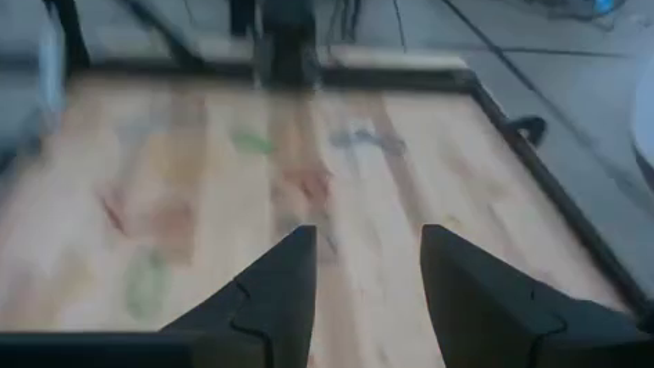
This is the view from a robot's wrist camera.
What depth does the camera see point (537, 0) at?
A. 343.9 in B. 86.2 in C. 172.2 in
C.
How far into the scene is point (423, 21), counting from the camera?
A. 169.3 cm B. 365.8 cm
B.
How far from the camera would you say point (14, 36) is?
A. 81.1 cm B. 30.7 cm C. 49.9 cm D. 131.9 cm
A.
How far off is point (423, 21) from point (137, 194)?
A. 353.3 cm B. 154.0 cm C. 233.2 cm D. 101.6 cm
A.
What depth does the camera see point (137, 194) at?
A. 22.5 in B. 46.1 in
A.
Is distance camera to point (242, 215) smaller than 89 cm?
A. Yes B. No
A.
